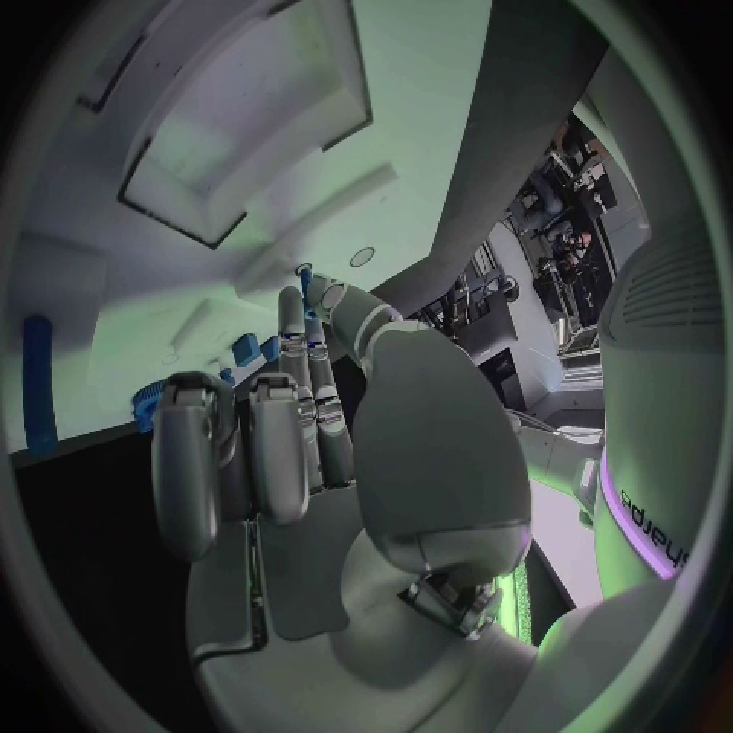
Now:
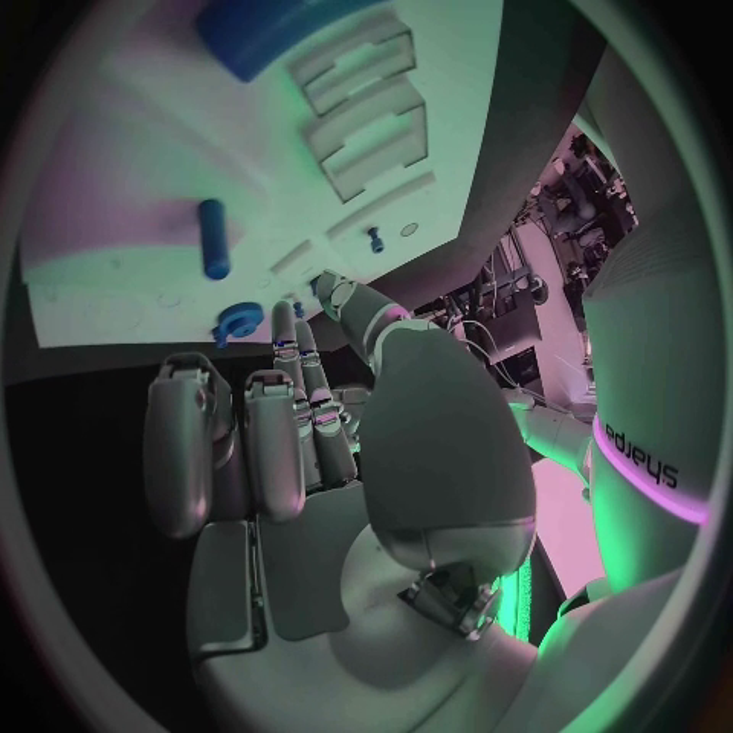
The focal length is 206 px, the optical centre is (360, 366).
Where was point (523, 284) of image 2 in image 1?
[494, 286]
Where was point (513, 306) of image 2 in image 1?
[487, 309]
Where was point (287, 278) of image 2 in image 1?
[202, 346]
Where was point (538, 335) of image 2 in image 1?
[513, 334]
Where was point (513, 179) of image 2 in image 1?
[501, 175]
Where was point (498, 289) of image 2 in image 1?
[470, 294]
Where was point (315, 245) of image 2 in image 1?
[223, 301]
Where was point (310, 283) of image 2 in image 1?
[236, 344]
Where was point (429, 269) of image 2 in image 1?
[397, 292]
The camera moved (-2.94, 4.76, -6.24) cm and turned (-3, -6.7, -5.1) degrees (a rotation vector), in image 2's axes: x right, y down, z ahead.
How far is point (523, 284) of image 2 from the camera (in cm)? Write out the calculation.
Match in image 1: (494, 286)
Lens distortion: too large to triangulate
Depth by eye ≈ 121.5 cm
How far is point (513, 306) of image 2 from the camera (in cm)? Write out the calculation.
Match in image 1: (487, 309)
Lens distortion: too large to triangulate
Depth by eye ≈ 126.2 cm
